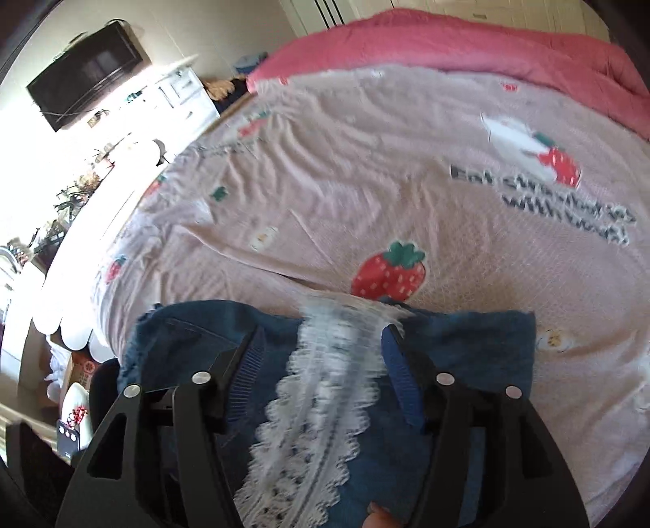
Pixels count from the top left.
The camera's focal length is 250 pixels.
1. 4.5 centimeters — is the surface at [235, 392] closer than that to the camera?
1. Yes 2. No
2.
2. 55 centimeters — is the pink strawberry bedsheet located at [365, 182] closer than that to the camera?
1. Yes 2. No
1.
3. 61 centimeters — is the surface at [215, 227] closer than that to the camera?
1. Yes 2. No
1.
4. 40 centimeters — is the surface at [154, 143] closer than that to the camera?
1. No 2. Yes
1.
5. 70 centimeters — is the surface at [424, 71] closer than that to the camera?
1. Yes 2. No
1.
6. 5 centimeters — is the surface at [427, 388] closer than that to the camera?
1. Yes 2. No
2.
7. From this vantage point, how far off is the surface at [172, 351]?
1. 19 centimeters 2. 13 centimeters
1.
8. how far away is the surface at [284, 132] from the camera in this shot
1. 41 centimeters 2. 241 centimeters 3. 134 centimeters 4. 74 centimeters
1.
